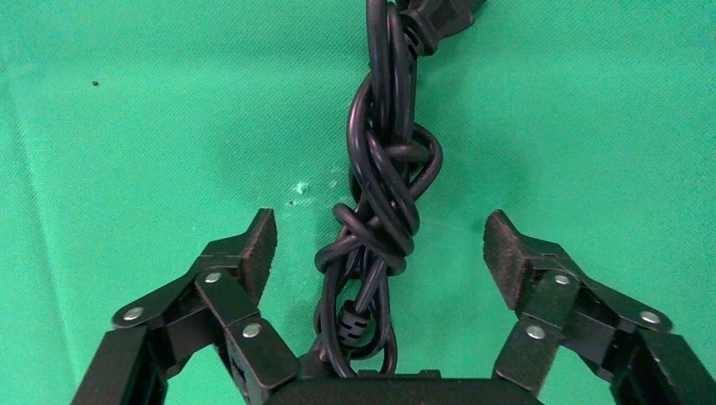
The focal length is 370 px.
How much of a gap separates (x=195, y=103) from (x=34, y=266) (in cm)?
12.4

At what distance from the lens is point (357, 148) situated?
127mm

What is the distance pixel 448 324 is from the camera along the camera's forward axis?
18.6 cm

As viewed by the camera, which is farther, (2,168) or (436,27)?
(2,168)

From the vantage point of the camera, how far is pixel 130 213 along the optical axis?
0.572 ft

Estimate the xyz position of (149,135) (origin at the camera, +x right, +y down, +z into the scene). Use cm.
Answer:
(-9.4, -3.2, 16.3)

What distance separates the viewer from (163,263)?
7.12 inches

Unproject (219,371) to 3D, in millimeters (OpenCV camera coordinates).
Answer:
(-75, 89, 196)

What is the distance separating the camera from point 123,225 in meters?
0.18

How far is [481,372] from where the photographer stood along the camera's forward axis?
193 millimetres

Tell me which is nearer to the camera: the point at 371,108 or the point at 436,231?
the point at 371,108

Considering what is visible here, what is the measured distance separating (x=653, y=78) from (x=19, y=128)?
0.28 meters

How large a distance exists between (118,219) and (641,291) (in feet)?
0.83

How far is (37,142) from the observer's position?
0.17 metres

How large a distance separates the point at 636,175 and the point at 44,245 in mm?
283

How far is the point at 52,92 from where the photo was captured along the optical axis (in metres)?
0.16
